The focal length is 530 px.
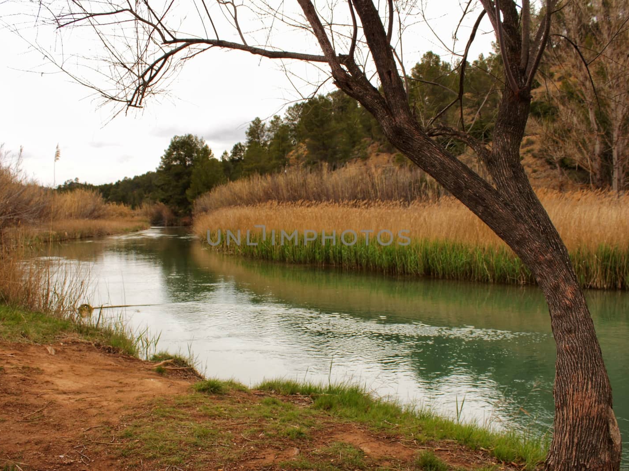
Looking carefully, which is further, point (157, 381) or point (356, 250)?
point (356, 250)

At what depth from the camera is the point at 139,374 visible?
14.8ft

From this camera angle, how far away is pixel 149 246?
76.5 feet

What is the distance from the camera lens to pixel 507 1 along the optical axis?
3.02 meters

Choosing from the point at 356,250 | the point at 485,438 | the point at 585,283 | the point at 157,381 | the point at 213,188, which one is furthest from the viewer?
the point at 213,188

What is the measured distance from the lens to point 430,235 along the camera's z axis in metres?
12.7

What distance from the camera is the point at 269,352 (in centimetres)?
638

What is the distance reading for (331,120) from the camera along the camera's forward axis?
37.6 m

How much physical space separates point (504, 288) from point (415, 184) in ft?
32.8

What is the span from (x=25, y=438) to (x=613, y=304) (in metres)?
9.38

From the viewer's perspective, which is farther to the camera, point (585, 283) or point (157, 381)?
point (585, 283)

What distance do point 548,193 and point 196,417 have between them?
1253cm

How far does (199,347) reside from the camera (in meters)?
6.54

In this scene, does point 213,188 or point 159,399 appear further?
point 213,188

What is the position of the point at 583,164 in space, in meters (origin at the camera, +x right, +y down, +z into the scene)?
(10.04, -2.66, 19.88)

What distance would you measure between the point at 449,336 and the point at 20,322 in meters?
5.29

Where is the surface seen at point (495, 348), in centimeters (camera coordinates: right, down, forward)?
(227, 142, 666)

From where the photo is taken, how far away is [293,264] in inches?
606

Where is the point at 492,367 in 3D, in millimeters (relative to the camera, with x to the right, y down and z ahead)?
(1963, 1462, 5860)

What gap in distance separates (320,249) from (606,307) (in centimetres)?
759

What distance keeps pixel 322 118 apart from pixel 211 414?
97.8 ft

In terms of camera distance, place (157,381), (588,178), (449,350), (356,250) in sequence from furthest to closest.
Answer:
(588,178), (356,250), (449,350), (157,381)

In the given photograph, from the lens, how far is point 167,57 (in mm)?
3411
